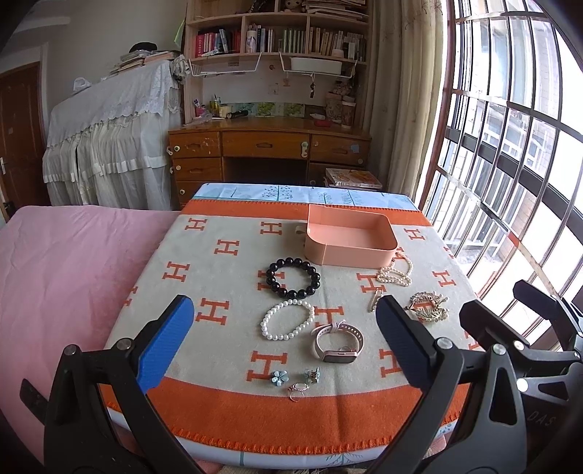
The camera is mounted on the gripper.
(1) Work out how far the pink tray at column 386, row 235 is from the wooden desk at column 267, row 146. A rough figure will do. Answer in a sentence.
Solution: Measured point to point, the pink tray at column 386, row 235 and the wooden desk at column 267, row 146 are 935 mm apart.
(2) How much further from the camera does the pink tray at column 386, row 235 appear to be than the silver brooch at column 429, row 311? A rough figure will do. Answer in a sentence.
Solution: From the camera, the pink tray at column 386, row 235 is more distant than the silver brooch at column 429, row 311 by 137 mm.
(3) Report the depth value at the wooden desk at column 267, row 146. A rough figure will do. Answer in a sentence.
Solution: The distance from the camera to the wooden desk at column 267, row 146 is 1187 mm.
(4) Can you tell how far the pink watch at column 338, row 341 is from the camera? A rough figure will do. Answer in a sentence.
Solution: From the look of it, the pink watch at column 338, row 341 is 281 mm from the camera.
